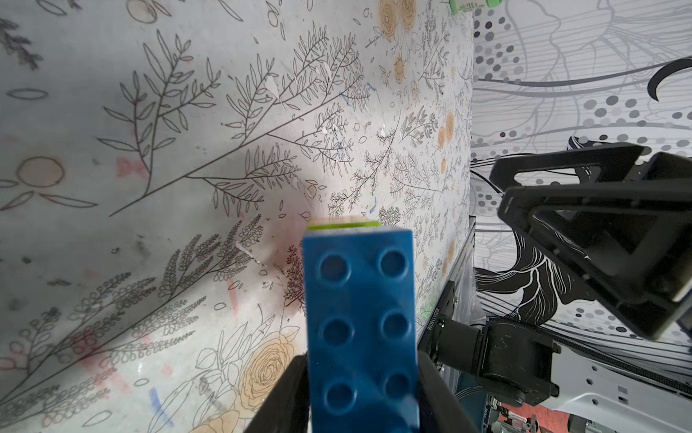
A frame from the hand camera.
| the point at (144, 299) depth from viewpoint | 10.0 cm |
| less depth (the point at (281, 150) vs the point at (68, 370)) | The point at (68, 370) |
| the point at (585, 83) rearward offset from the point at (87, 256) | 36.7 cm |
